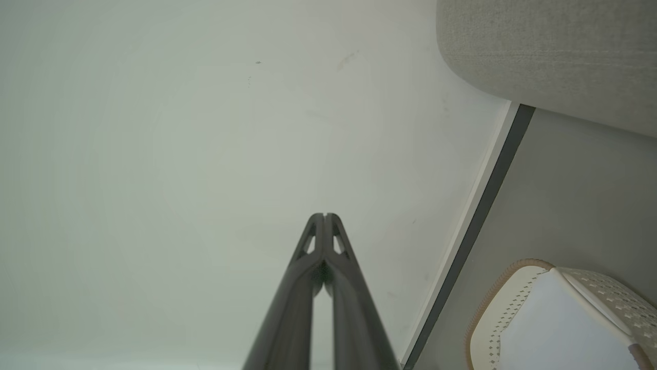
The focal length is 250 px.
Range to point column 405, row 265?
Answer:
74.2 centimeters
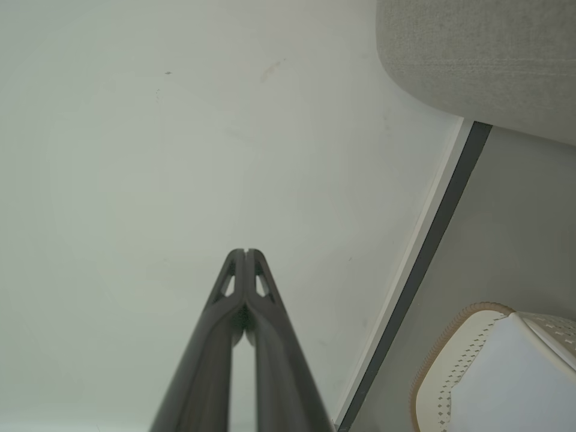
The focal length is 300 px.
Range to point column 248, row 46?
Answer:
47.4 centimeters
